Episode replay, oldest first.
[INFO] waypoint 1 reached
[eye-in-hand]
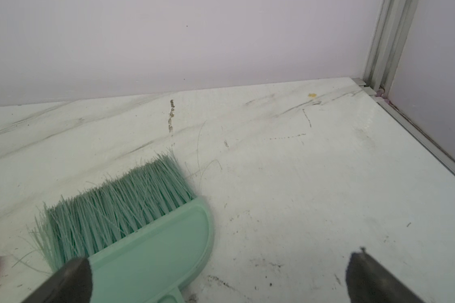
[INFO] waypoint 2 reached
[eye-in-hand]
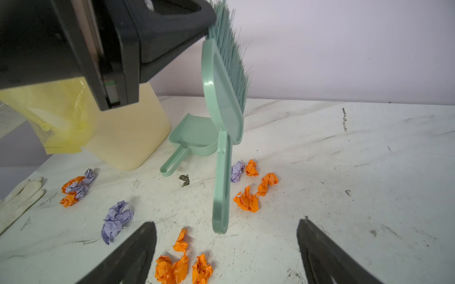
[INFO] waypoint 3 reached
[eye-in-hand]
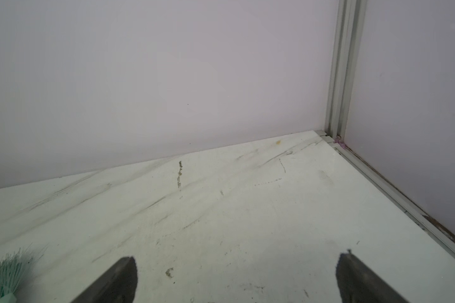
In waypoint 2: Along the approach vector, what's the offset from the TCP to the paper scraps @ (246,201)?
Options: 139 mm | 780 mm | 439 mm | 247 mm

139 mm

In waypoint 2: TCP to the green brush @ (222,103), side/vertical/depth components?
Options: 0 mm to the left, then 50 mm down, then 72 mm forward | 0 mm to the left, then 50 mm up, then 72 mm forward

0 mm to the left, then 50 mm up, then 72 mm forward

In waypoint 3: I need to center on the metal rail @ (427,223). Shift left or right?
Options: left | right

right

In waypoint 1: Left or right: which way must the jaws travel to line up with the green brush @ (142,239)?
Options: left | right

left

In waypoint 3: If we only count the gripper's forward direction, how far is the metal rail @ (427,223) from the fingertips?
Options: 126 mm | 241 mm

126 mm

